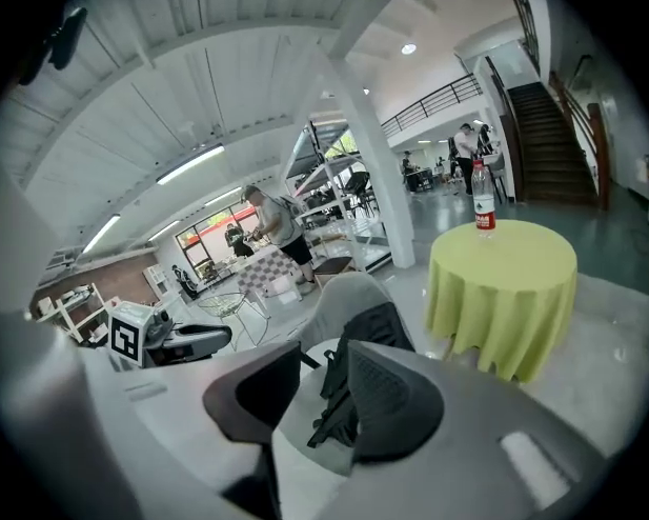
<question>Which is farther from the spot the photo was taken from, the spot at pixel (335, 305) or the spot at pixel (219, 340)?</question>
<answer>spot at pixel (335, 305)</answer>
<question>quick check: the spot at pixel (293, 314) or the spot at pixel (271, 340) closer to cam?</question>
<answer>spot at pixel (271, 340)</answer>
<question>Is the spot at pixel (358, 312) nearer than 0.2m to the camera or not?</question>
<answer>no</answer>
